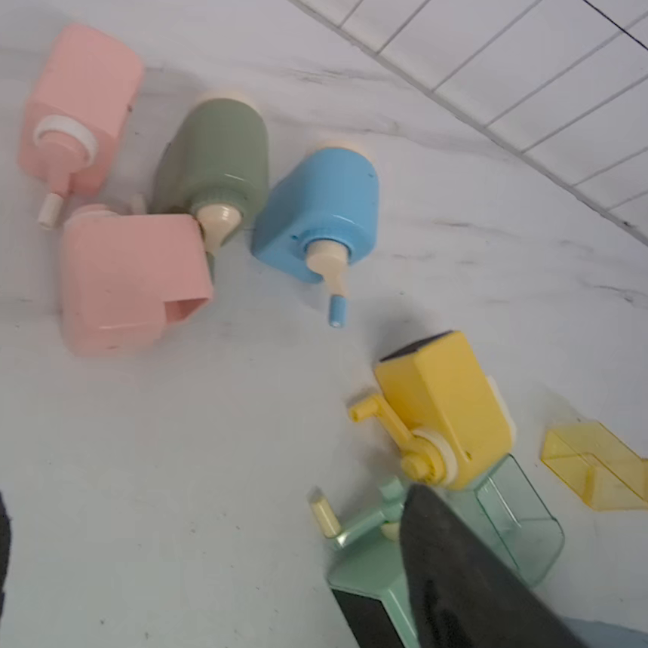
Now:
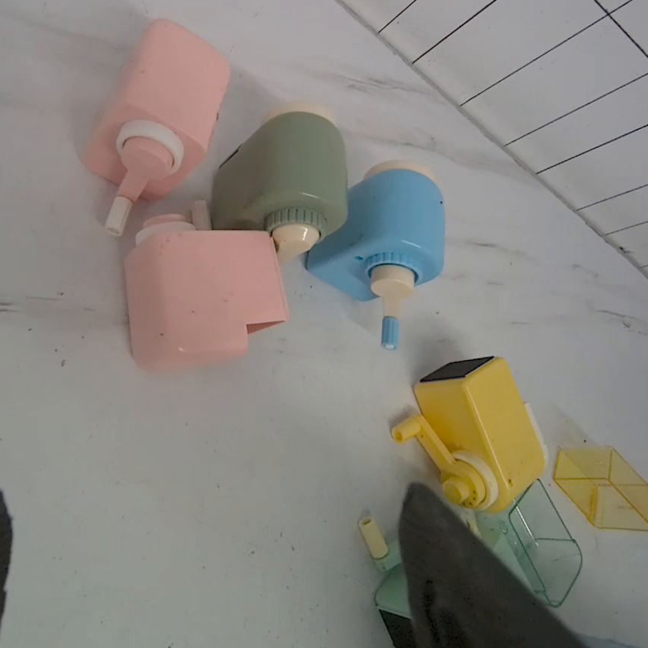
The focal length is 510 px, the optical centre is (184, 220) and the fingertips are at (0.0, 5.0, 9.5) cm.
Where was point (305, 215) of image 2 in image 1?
[223, 195]
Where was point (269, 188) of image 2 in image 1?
[189, 172]
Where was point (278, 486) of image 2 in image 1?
[221, 466]
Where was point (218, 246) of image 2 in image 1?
[134, 228]
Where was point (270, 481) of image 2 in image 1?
[212, 461]
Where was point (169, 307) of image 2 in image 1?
[84, 288]
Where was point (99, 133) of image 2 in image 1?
[24, 134]
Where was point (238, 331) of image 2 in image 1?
[156, 308]
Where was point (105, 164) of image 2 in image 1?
[34, 162]
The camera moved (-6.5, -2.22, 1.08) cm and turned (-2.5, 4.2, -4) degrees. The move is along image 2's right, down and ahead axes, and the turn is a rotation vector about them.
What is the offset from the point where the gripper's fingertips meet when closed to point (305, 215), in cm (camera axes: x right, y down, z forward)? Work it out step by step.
Same point in image 1: (223, 195)
Lens distortion: small
With the camera's turn undone = (223, 195) rotated by (2.5, -4.2, 4) degrees = (188, 174)
Shift in x = 188 - 305 = -117 px
Pixels from centre = 188 - 184 = 4 px
Depth = (focal length × move right - pixels from centre × move ahead) / shift = (510 × (-6.5) - 4 × 1.08) / (-117) = (-3315 - 4.32) / (-117) = -3319.32 / (-117) = 28.4 cm
Right of the camera = (x - centre x) × depth / focal length = (305 - 184) × 28.4 / 510 = 6.7 cm
Down from the camera = (y - centre y) × depth / focal length = (215 - 220) × 28.4 / 510 = -0.3 cm
Offset = (right, down, depth) - fingertips = (6.7, -0.3, 28.4) - (0.0, 5.0, 9.5) = (6.7, -5.3, 18.9) cm
If I closed now, would that point be between the fingertips? no
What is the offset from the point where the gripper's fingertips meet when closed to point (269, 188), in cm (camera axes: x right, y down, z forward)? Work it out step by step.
Same point in image 1: (189, 172)
Lens distortion: small
With the camera's turn undone = (189, 172) rotated by (2.5, -4.2, 4) degrees = (156, 149)
Shift in x = 156 - 269 = -113 px
Pixels from centre = 156 - 184 = -28 px
Depth = (focal length × move right - pixels from centre × move ahead) / shift = (510 × (-6.5) - (-28) × 1.08) / (-113) = (-3315 - (-30.24)) / (-113) = -3284.76 / (-113) = 29.1 cm
Right of the camera = (x - centre x) × depth / focal length = (269 - 184) × 29.1 / 510 = 4.8 cm
Down from the camera = (y - centre y) × depth / focal length = (188 - 220) × 29.1 / 510 = -1.8 cm
Offset = (right, down, depth) - fingertips = (4.8, -1.8, 29.1) - (0.0, 5.0, 9.5) = (4.8, -6.8, 19.6) cm
If I closed now, would that point be between the fingertips? no
